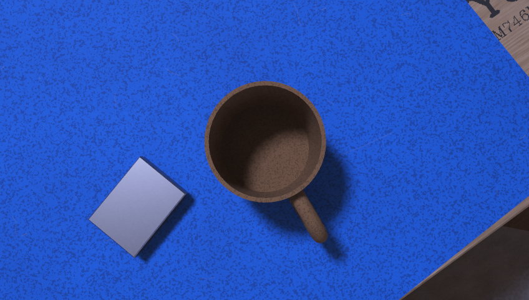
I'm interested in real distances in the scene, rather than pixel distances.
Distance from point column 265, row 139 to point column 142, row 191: 9.3 cm
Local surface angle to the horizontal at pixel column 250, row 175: 0 degrees
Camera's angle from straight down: 4 degrees
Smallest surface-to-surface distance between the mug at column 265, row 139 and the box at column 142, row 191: 2.9 cm
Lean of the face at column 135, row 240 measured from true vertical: 90 degrees
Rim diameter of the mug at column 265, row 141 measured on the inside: 6.7 cm
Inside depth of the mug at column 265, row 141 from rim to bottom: 5.4 cm
